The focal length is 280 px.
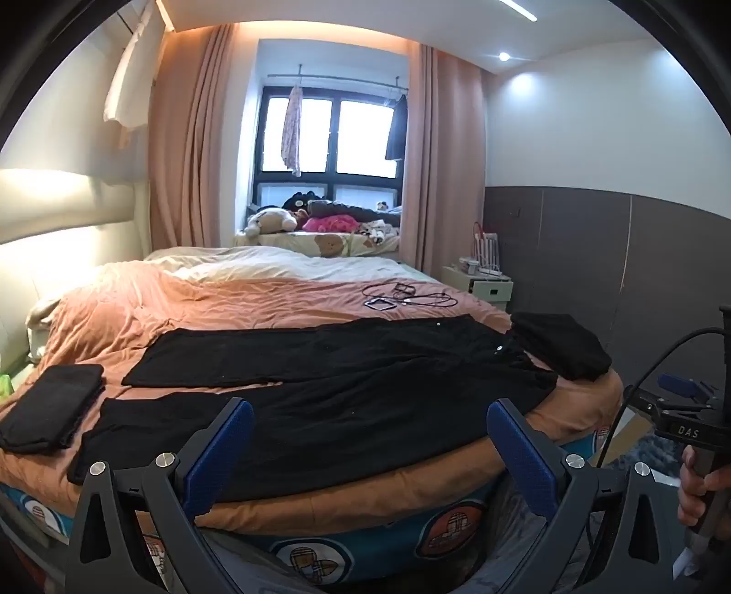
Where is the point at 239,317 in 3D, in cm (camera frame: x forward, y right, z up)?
(80.1, -39.0, -0.8)

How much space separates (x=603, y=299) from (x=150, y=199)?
2.860 metres

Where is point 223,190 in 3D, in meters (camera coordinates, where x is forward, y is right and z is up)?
(1.567, -0.952, 0.826)

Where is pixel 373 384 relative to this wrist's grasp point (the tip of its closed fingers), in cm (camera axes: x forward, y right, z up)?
(38.6, 1.3, -9.5)

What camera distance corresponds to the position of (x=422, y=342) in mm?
697

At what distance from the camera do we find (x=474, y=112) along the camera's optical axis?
64.11 inches

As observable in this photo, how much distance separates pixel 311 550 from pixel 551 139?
7.298 feet

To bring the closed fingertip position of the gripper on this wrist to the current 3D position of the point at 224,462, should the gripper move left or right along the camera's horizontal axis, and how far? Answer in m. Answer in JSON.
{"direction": "left", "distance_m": 0.049}

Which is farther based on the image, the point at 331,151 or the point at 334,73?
the point at 331,151

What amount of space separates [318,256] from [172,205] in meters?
1.078

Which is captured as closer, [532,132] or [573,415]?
[573,415]

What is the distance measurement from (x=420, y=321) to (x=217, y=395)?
598 millimetres

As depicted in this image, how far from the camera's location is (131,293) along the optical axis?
0.722m

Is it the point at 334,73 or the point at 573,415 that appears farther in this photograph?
the point at 334,73

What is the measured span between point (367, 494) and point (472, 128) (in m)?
2.266

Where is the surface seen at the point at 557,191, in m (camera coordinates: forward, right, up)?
(1.370, 1.208, 0.790)

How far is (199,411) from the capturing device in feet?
1.324

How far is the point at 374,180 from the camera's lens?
262.8 centimetres

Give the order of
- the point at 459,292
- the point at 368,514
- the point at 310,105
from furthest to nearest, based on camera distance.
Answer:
the point at 310,105
the point at 459,292
the point at 368,514

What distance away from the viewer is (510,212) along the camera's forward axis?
5.890ft

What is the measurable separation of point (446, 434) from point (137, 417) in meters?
0.526

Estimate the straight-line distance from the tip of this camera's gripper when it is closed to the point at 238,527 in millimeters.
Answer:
298

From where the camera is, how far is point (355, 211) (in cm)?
203.6

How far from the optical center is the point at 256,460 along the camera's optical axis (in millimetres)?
320

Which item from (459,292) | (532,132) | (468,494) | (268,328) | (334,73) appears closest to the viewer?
(468,494)

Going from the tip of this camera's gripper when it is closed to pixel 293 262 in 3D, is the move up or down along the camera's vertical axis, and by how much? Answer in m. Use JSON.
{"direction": "up", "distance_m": 0.300}

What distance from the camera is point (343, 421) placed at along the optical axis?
42.3 centimetres
